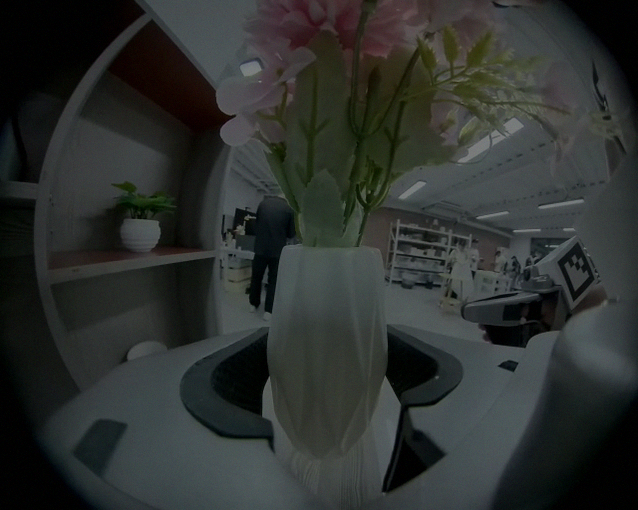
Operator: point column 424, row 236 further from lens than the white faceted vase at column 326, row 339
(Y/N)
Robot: Y
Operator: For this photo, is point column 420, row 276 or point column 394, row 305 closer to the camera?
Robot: Point column 394, row 305
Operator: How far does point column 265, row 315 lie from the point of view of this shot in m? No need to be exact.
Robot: Around 1.7 m
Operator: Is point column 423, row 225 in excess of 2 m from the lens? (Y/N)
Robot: Y
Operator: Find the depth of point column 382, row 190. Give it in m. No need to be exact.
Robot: Around 0.1 m
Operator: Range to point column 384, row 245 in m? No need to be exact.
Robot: Around 4.5 m
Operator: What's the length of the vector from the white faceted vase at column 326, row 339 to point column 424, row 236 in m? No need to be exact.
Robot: Around 5.2 m
